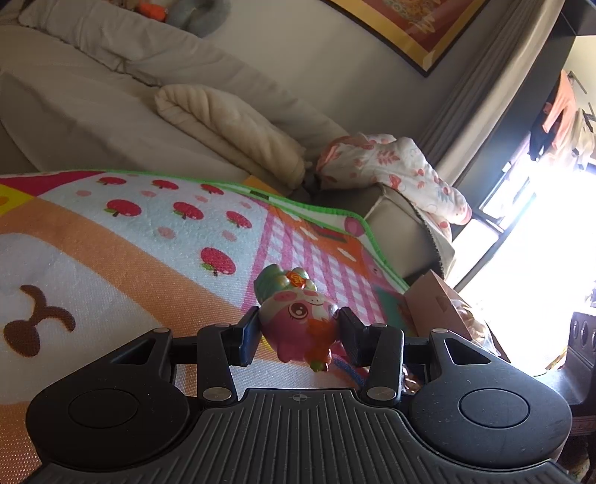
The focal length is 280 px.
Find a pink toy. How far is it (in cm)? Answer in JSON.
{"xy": [298, 323], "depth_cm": 12.2}
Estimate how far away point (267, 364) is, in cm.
16.6
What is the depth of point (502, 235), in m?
2.384
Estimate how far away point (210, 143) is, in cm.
64.9
